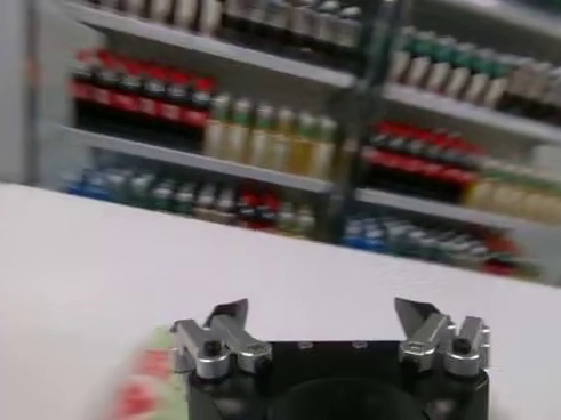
the point at x=170, y=93 depth from viewpoint - 4.0 ft
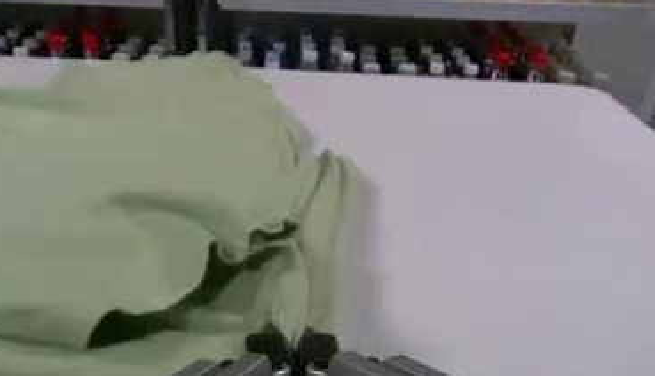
the point at x=9, y=304 depth from viewpoint - 0.7 ft
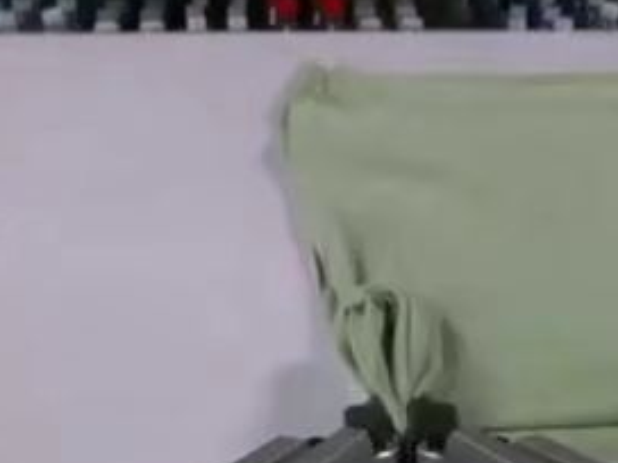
the point at x=248, y=248 depth from viewpoint - 1.1 ft
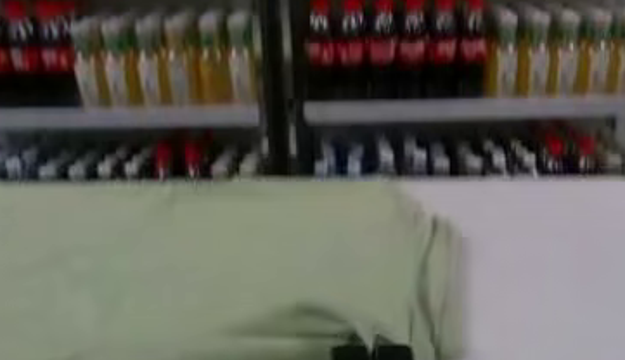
the point at x=331, y=83 depth from viewpoint - 4.5 ft
